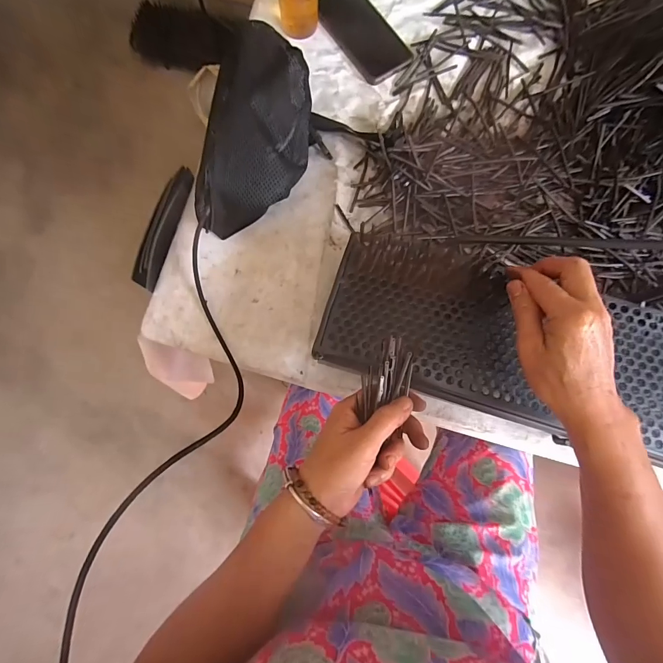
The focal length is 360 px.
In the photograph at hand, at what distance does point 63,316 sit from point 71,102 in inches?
33.52

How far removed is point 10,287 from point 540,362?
60.18 inches

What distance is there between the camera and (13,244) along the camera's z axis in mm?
1124

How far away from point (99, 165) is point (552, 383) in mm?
1486

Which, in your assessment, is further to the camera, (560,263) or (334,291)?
(334,291)

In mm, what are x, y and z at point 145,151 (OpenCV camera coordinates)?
(-644, -626, 1236)

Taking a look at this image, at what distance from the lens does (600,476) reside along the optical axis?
0.874 ft

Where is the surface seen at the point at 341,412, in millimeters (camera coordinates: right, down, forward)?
(9, 69, 303)

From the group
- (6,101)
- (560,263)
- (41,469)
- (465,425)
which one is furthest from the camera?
(6,101)

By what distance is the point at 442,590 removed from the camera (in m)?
0.318

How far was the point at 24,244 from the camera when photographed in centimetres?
110.5

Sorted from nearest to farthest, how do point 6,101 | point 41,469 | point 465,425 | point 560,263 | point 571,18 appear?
point 560,263, point 465,425, point 571,18, point 41,469, point 6,101

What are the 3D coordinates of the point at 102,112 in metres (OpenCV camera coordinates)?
(-0.834, -0.796, 1.295)

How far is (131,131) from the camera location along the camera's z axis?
1258 mm

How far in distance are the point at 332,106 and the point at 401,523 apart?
576 mm

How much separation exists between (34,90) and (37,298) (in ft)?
2.819

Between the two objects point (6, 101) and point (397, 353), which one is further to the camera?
point (6, 101)

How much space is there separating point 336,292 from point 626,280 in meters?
0.360

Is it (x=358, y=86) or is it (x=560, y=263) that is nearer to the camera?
(x=560, y=263)

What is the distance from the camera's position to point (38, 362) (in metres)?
1.143

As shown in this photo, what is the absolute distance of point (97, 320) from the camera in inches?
41.64

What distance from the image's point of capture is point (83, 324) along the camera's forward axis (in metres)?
1.053

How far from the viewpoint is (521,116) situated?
0.499 m
